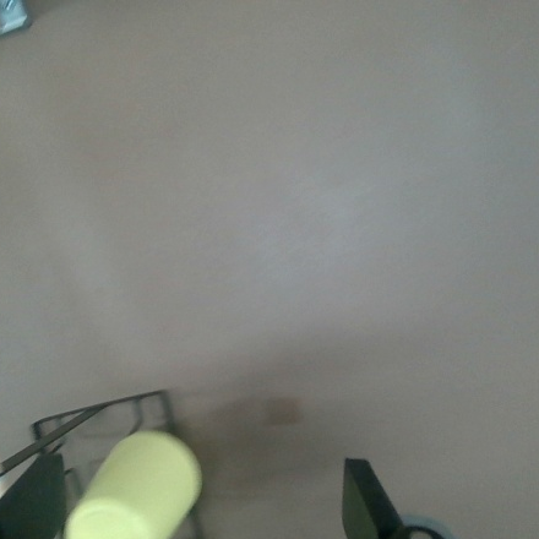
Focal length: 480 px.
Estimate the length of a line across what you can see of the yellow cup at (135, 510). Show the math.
Actual size ≈ 6.2 cm
Endpoints: (90, 481), (174, 536)
Size in the image = sqrt((174 - 90)^2 + (536 - 481)^2) = 100 px
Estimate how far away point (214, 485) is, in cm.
43.5
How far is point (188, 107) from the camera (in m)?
0.431
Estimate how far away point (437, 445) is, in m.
0.412
